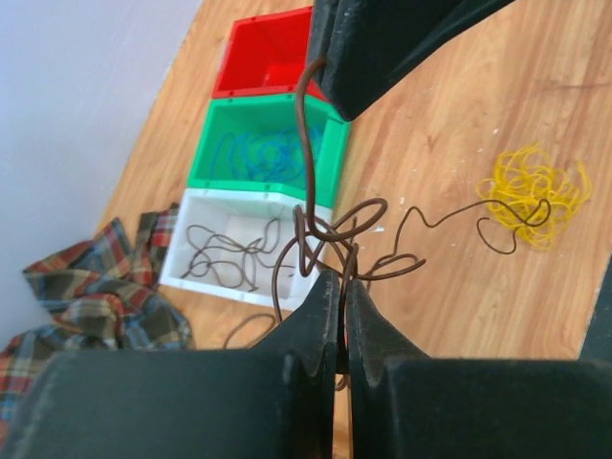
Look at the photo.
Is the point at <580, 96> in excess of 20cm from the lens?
Yes.
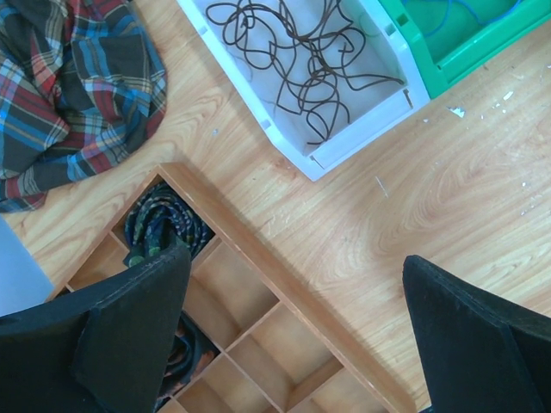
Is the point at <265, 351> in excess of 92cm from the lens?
No.
